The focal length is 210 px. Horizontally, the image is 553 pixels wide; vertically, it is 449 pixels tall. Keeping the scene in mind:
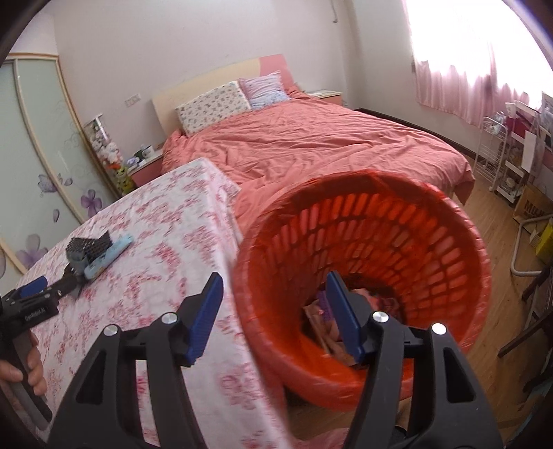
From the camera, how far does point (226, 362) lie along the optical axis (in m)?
0.13

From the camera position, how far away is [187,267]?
0.21m

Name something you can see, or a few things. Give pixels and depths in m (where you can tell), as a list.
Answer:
- salmon cover (311, 145): 0.986 m
- wire rack (494, 155)
- sliding door (41, 155)
- red basket (397, 221): 0.284 m
- wooden floor (491, 204)

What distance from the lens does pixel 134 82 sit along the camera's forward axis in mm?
1427

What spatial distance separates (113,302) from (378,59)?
3.10 meters

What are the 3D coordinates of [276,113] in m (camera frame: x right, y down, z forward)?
(0.012, -0.923, 1.582)

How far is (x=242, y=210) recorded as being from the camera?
0.67 m

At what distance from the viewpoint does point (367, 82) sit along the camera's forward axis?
2205mm

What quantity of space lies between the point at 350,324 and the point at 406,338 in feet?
0.08

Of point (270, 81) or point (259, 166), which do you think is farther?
point (270, 81)

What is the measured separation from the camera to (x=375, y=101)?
2.30m

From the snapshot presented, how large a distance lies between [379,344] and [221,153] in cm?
124.3

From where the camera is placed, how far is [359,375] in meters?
0.12

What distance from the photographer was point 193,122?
1.70 m

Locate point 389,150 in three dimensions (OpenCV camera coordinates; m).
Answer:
(0.482, -0.319, 0.768)

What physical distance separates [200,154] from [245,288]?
4.157ft

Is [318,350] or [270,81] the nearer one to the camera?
[318,350]
